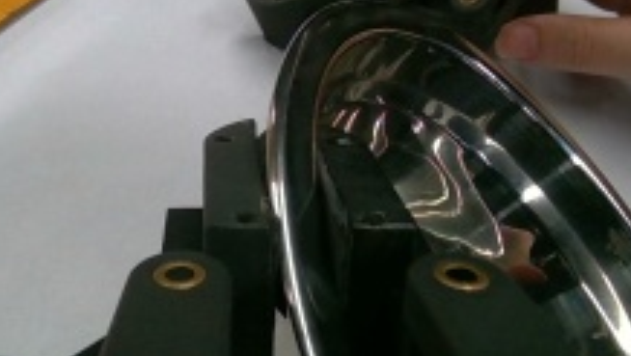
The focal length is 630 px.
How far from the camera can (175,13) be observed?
0.651ft

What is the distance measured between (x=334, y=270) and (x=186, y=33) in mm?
134

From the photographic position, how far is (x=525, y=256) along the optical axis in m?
0.180

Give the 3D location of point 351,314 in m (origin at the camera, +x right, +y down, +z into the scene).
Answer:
(0.004, 0.017, 0.082)

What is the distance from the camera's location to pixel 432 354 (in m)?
0.067

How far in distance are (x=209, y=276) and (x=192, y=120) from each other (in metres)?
0.117

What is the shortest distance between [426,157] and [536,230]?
36 millimetres

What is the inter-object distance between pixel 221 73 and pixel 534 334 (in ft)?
0.486

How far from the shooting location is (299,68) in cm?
11.4

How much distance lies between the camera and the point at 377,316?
83 millimetres

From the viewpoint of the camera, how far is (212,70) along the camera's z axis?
0.639 feet

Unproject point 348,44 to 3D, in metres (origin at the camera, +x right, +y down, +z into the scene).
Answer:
(0.007, -0.030, 0.140)

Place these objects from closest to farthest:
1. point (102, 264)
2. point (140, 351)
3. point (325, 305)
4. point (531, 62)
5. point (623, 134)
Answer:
point (140, 351) < point (325, 305) < point (102, 264) < point (531, 62) < point (623, 134)

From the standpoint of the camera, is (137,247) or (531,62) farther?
(531,62)

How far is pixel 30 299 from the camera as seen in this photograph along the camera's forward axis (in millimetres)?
135

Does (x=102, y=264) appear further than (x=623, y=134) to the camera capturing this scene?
No

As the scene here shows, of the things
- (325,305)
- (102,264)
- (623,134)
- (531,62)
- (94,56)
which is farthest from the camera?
(623,134)

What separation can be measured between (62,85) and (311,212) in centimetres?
10.6

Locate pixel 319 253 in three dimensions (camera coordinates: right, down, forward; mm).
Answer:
(0, 10, 86)

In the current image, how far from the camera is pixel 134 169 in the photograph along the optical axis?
0.164 metres

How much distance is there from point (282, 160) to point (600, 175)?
0.392 feet

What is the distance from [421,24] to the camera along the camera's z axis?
16.7cm
